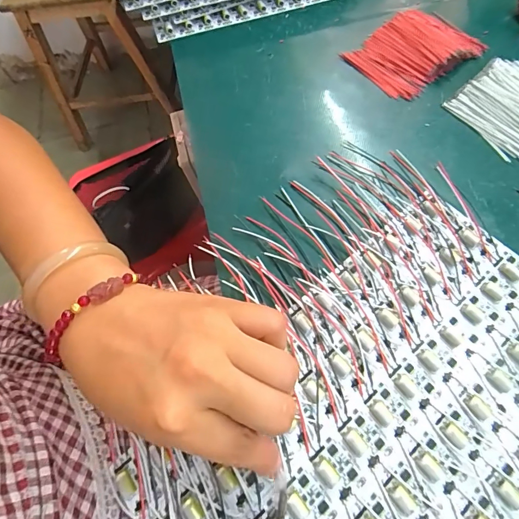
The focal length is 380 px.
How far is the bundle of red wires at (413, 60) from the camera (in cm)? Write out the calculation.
Opposite edges: (341, 56), (485, 46)
Physical span ≈ 14.9 cm
Span in pixels = √((485 − 341)² + (56 − 46)²) = 144 px
Depth = focal length × physical span / span in pixels = 380 × 14.9 / 144 = 39.3 cm
